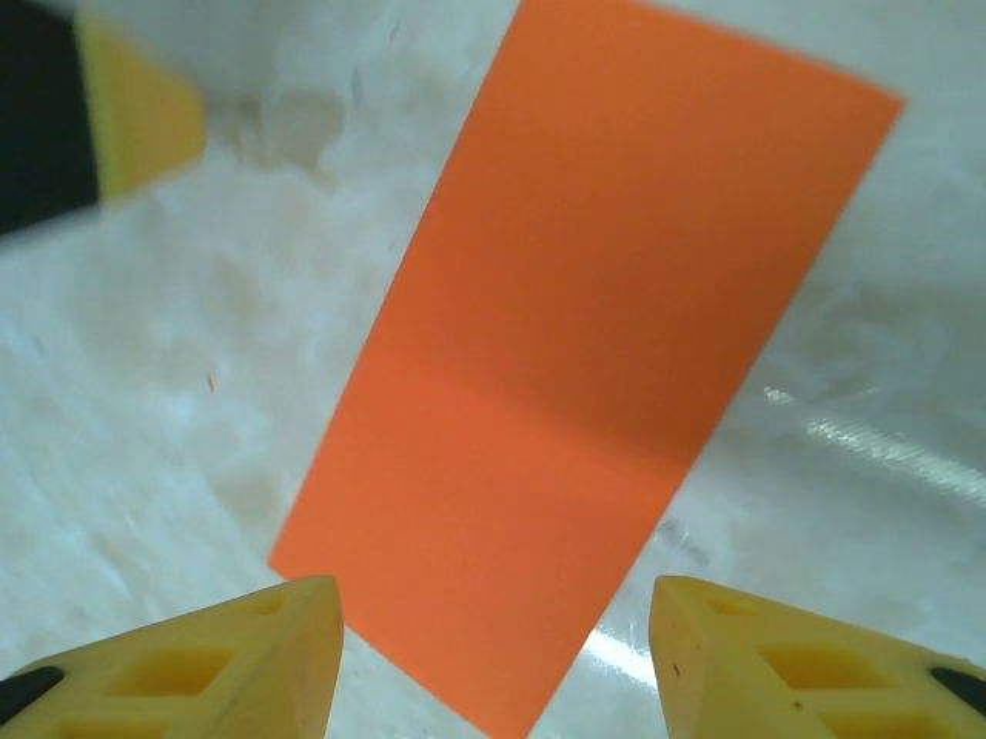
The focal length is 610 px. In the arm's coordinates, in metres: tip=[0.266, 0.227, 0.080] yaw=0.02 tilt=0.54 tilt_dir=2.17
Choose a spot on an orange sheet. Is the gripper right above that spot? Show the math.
Orange sheet: pixel (652, 173)
Where the gripper would land: (577, 508)
Offset right in the image ≈ 0.020 m
Offset up in the image ≈ 0.086 m
Image right, in the arm's axes = (cos(yaw), sin(yaw)) = (cos(0.02), sin(0.02)) = (1.000, 0.020)
Image up, in the arm's axes = (-sin(yaw), cos(yaw)) = (-0.020, 1.000)
Move = offset right * image right + offset up * image up = 0.020 * (1.000, 0.020) + 0.086 * (-0.020, 1.000) = (0.018, 0.086) m
New position = tip + move = (0.266, 0.227) + (0.018, 0.086) = (0.284, 0.313) m
Length of the move = sqrt(0.018^2 + 0.086^2) = 0.088 m
Lined up (within 0.02 m)? 0.088 >= 0.02, so no
